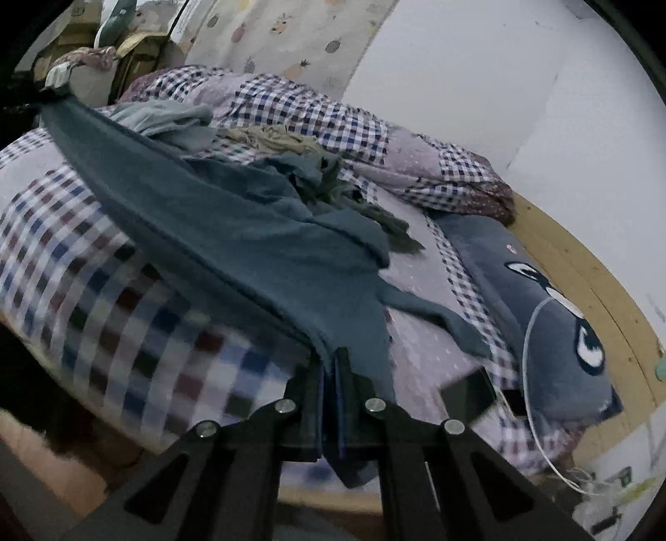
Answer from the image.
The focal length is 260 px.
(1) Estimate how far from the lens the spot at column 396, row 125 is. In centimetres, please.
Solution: approximately 112.4 centimetres
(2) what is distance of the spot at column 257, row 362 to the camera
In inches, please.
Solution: approximately 9.3 inches
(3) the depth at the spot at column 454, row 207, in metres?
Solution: approximately 0.981 metres
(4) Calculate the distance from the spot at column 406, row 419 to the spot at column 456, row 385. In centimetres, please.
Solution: approximately 32.4 centimetres
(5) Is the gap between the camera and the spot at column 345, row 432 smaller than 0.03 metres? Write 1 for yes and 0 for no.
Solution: 0
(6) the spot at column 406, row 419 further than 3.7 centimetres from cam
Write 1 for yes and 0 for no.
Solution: 1
